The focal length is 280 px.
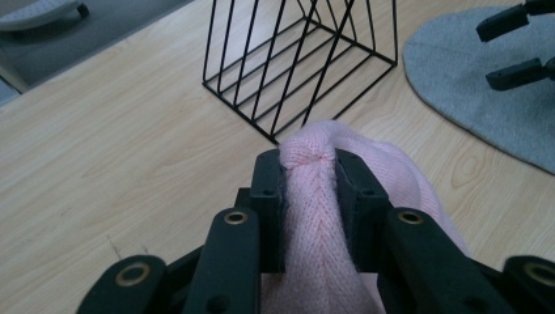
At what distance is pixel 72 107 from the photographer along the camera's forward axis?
35.2 centimetres

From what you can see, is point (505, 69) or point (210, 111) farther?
point (210, 111)

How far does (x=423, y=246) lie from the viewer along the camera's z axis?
0.197 feet

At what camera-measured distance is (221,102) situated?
0.341m

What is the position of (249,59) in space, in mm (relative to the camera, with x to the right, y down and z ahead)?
(-37, -130, 380)

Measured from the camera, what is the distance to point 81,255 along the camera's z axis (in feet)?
0.830

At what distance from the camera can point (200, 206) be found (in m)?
0.272

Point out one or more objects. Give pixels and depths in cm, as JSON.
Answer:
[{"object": "pink knit", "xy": [313, 196], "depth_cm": 8.9}]

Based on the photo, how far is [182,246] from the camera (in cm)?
25.2

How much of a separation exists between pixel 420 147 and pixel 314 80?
145 millimetres

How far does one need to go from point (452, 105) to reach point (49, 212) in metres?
0.436

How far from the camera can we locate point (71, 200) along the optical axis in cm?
28.4

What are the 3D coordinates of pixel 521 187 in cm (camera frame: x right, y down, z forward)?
(22.8, 2.9, 26.1)

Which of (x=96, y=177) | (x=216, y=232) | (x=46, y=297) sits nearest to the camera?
(x=216, y=232)

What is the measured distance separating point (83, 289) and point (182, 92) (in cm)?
23.1

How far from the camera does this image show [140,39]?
1.378ft

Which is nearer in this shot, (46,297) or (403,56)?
(46,297)

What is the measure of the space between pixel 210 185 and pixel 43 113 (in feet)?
0.815
